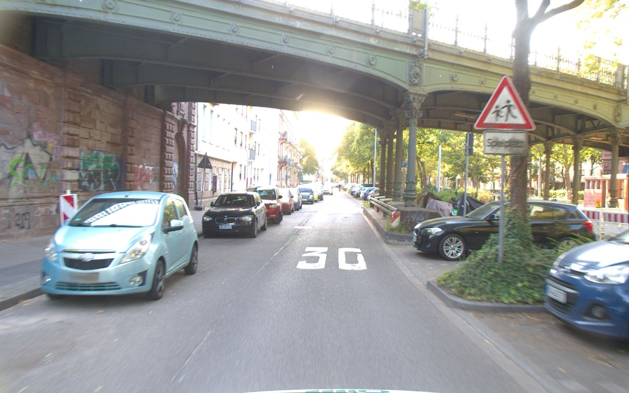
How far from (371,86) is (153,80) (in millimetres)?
8476

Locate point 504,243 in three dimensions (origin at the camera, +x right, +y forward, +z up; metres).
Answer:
(2.77, 7.96, -0.72)

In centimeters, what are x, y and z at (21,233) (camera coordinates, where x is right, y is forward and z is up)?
(-732, 1298, -93)

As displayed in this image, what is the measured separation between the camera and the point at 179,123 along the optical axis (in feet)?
84.1

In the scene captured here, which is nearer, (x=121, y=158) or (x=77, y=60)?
(x=77, y=60)

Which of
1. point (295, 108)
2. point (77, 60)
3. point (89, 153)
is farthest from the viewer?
point (295, 108)

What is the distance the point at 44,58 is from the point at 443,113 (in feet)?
66.1

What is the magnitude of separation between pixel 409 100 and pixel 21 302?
44.4ft

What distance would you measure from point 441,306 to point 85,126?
512 inches

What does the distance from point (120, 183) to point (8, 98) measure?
6.82m

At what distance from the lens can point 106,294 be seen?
7.00 metres

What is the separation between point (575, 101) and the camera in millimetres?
23685

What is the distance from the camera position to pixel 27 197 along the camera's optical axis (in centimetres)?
1331

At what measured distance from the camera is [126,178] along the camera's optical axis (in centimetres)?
1908

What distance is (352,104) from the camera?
25.1 m

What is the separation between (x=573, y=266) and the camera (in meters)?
5.90

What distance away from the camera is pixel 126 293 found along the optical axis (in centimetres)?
715

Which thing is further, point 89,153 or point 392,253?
point 89,153

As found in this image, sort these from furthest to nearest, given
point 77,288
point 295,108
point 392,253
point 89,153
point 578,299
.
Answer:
point 295,108 → point 89,153 → point 392,253 → point 77,288 → point 578,299

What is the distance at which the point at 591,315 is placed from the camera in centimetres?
538

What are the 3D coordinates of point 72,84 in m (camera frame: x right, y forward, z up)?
(-7.05, 15.10, 2.98)

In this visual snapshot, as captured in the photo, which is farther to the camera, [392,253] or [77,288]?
[392,253]

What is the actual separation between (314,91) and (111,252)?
17665 millimetres
